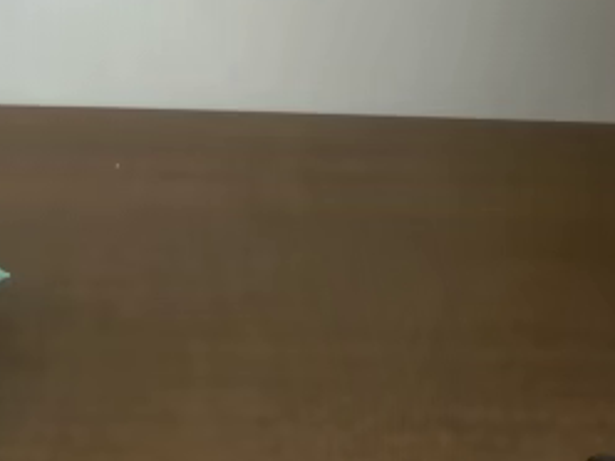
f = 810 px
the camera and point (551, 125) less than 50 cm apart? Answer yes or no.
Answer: No
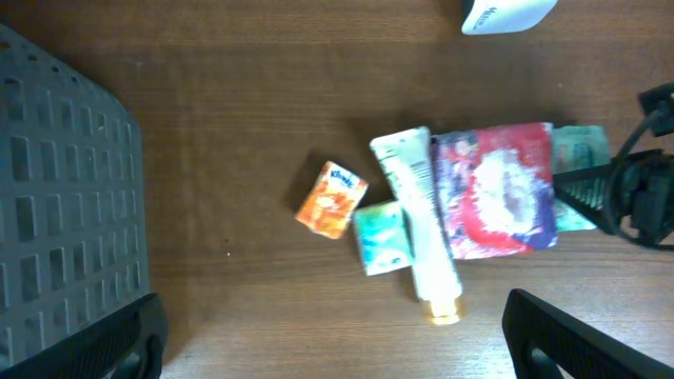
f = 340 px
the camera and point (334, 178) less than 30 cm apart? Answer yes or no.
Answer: No
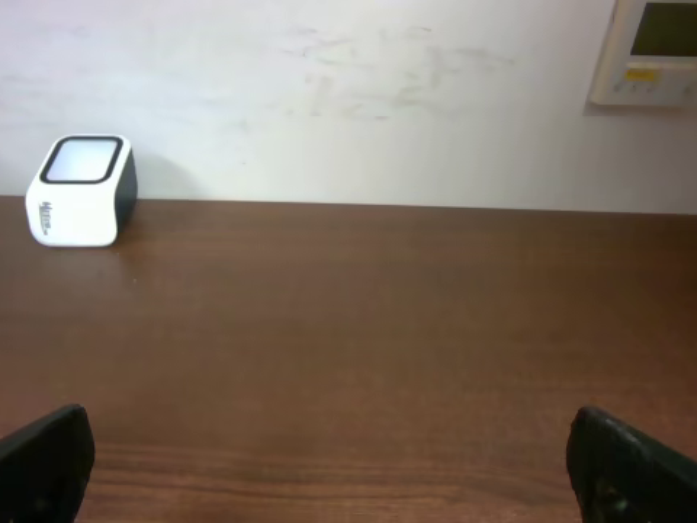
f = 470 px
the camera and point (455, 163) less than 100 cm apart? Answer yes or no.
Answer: Yes
